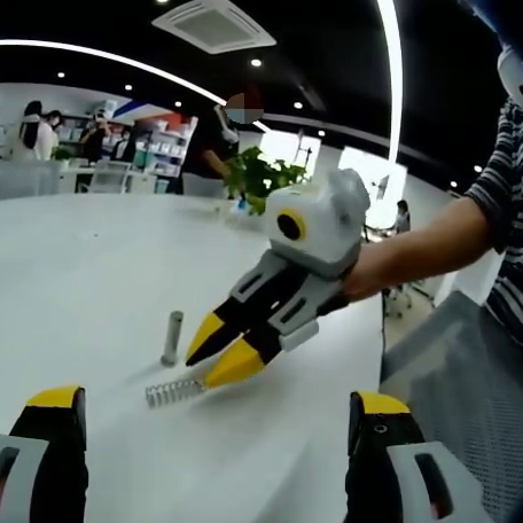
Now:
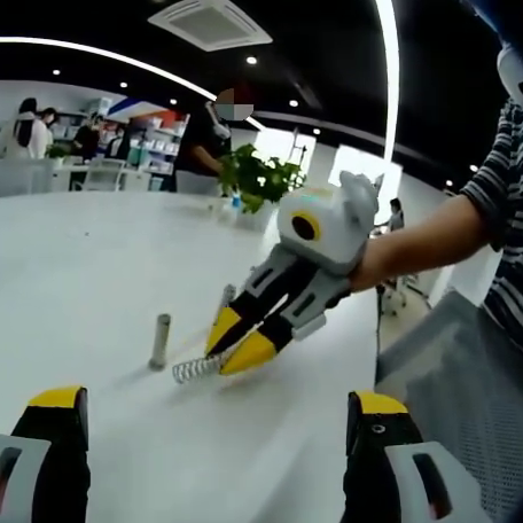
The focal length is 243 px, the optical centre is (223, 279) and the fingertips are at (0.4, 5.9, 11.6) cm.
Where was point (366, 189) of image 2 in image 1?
[355, 183]
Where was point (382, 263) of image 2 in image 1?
[381, 266]
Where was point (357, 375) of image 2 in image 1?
[362, 374]
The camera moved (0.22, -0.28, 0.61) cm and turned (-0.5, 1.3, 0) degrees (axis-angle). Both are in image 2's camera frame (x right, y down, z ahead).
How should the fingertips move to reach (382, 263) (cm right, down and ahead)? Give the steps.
In image 1: (381, 266)
Lens distortion: too large to triangulate
Depth by eye ≈ 21.6 cm
Right of the camera ≈ 16.8 cm
Down from the camera ≈ -1.7 cm
Offset = (right, down, depth) - fingertips = (16.8, -1.7, 21.6) - (0.4, 5.9, 11.6) = (16.4, -7.6, 10.0) cm
Between the fingers? no
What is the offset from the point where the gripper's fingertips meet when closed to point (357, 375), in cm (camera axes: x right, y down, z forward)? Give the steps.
In image 1: (362, 374)
Lens distortion: too large to triangulate
Depth by eye ≈ 26.5 cm
Right of the camera ≈ 17.5 cm
Down from the camera ≈ 12.6 cm
Offset = (right, down, depth) - fingertips = (17.5, 12.6, 26.5) - (0.4, 5.9, 11.6) = (17.1, 6.7, 14.9) cm
Between the fingers? no
